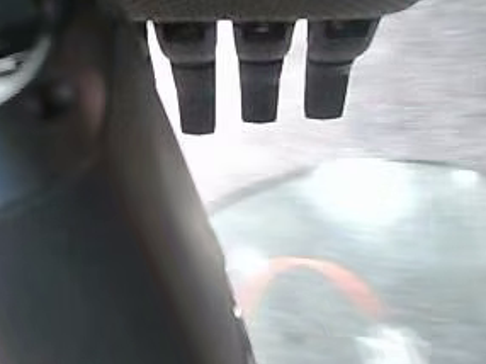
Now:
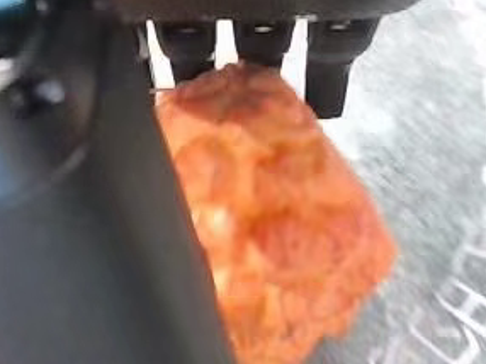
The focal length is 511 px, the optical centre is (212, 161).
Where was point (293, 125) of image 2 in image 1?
moved
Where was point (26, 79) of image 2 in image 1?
on the gripper
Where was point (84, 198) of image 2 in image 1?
on the gripper
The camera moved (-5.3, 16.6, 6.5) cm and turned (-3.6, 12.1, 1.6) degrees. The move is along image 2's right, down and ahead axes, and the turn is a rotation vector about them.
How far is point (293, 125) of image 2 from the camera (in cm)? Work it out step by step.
Same point in image 1: it moved, so can't triangulate
Estimated depth: about 11.4 cm
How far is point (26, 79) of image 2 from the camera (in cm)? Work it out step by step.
Same point in image 1: it moves with the camera, so can't triangulate
Estimated depth: about 4.9 cm
